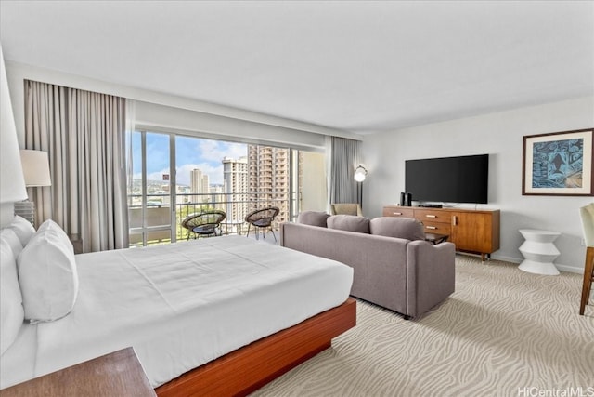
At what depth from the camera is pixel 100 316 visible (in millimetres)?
1235

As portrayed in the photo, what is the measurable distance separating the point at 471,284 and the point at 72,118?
495 centimetres

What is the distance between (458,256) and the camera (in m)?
4.64

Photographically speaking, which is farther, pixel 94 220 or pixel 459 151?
pixel 459 151

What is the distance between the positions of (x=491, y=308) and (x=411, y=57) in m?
2.48

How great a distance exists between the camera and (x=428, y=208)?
4.79 m

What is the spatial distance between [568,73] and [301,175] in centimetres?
428

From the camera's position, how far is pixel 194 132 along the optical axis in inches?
163

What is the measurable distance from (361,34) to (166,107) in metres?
2.82

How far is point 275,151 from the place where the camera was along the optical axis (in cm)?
592

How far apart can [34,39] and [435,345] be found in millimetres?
3974

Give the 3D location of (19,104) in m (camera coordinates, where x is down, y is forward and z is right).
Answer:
(-0.92, 2.72, -2.72)

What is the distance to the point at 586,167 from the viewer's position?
12.0 ft

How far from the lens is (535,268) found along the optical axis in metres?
3.74

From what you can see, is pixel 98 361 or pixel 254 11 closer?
pixel 98 361

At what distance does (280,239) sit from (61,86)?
9.91 feet

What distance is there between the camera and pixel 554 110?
389cm

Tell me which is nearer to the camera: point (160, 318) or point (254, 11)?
point (160, 318)

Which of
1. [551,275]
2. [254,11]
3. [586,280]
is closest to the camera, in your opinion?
[254,11]

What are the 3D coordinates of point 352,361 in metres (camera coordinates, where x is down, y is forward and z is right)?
(1.10, 1.88, 0.37)

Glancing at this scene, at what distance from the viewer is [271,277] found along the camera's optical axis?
68.0 inches

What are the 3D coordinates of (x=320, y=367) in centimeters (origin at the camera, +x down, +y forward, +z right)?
(110, 182, 15)

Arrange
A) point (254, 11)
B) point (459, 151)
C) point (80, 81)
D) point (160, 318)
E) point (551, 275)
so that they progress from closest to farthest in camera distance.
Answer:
point (160, 318) < point (254, 11) < point (80, 81) < point (551, 275) < point (459, 151)
